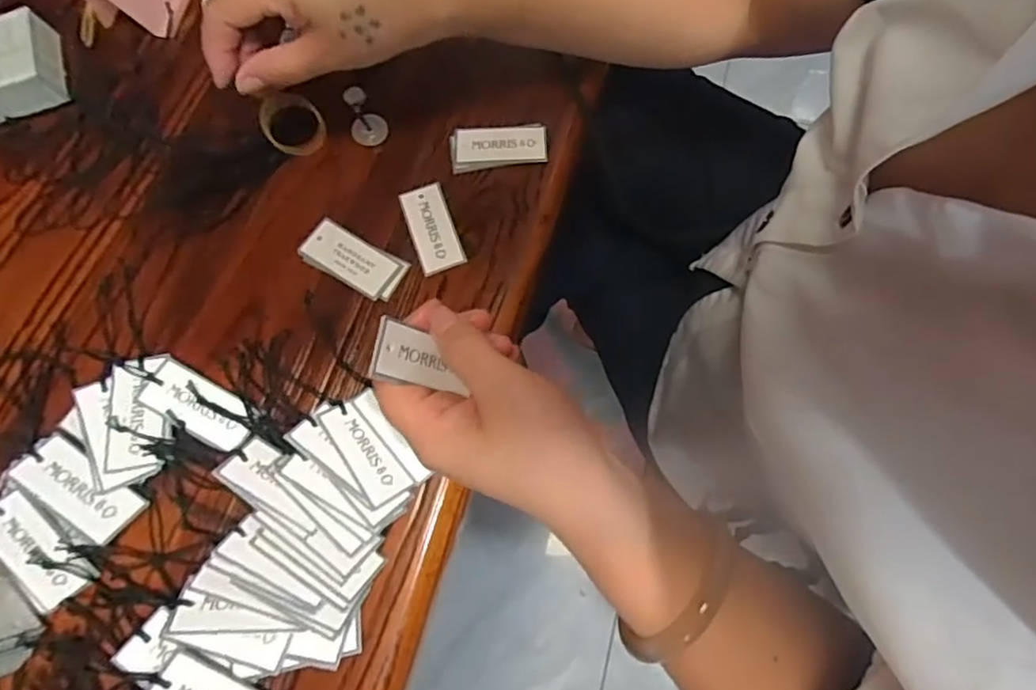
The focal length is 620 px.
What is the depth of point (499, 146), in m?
0.38
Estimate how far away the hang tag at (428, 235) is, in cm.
37.1
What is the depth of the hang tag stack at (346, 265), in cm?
36.0
